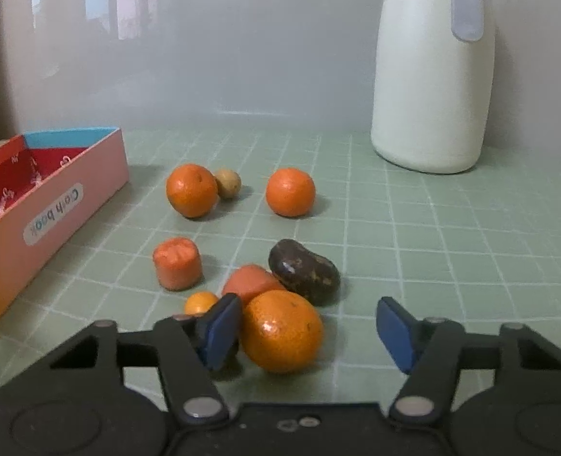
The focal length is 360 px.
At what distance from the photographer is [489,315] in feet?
0.597

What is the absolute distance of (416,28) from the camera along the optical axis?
0.274 metres

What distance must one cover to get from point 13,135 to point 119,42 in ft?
1.208

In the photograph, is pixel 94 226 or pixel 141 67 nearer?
pixel 94 226

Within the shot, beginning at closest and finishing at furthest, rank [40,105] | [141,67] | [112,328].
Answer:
[112,328]
[141,67]
[40,105]

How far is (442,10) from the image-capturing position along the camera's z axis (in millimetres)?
251

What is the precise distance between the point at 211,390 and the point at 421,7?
0.332 meters

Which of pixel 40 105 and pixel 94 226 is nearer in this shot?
pixel 94 226

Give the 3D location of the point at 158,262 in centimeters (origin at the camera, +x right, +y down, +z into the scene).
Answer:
(-7.3, 2.0, 20.7)

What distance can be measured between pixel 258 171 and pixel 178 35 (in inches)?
10.28

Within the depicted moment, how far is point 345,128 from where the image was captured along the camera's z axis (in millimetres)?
460

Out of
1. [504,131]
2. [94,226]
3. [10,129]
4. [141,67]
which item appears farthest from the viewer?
[10,129]

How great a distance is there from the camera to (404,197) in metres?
0.301

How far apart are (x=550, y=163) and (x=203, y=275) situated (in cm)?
43.3

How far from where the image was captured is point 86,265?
23.6cm

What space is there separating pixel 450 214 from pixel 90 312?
0.278 metres

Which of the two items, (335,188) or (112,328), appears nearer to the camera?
(112,328)

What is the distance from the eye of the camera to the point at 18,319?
18.7 centimetres

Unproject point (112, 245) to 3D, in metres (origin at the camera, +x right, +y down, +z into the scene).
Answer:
(-0.130, 0.014, 0.256)

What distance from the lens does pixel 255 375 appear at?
163 mm

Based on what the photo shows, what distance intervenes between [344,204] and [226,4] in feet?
1.056

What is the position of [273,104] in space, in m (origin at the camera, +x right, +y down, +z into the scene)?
(-0.011, -0.166, 0.467)

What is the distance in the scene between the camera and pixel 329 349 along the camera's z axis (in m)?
0.175
